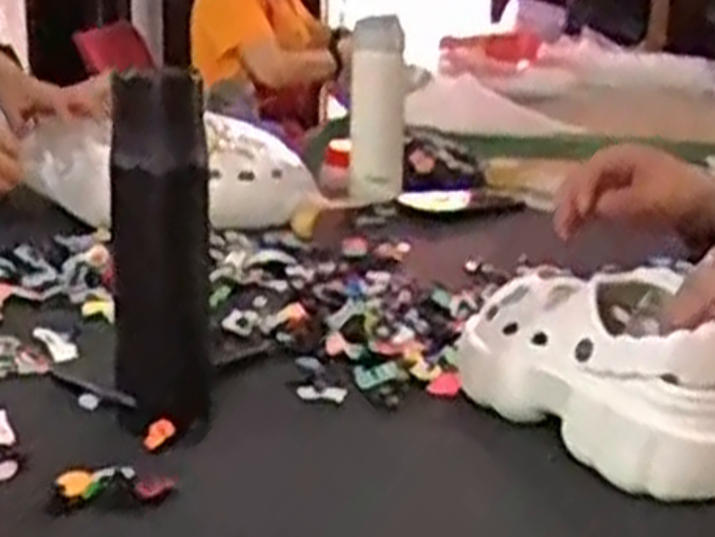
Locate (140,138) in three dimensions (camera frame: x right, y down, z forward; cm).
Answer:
(-14.0, -8.4, 78.7)

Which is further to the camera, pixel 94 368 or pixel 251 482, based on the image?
pixel 94 368

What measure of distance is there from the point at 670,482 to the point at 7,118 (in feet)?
3.710

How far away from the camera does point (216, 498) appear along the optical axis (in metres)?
0.729

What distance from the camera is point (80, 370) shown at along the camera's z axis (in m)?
0.925

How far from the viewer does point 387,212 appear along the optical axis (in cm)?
154.5

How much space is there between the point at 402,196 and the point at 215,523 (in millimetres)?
930

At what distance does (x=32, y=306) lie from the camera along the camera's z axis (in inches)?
43.47

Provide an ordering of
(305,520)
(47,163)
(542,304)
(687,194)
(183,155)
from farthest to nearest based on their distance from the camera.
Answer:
(47,163), (687,194), (542,304), (183,155), (305,520)

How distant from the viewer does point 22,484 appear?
2.421 ft

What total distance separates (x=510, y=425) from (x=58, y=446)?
30.7 cm

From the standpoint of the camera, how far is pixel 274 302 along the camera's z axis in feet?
3.657

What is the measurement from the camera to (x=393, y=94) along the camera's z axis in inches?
61.84

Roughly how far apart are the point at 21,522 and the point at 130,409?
155 millimetres

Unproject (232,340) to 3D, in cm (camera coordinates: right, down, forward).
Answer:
(-10.4, 6.0, 101.7)

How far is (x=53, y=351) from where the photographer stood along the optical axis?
970 mm

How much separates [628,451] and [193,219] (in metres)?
0.320

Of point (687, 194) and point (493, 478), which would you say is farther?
point (687, 194)

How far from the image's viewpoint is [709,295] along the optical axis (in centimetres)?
80.3

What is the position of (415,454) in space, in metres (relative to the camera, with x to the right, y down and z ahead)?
(0.037, 0.121, 0.792)

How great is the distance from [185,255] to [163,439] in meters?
0.126

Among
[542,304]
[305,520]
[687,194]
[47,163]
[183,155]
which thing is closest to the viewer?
[305,520]

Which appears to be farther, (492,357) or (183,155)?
(492,357)
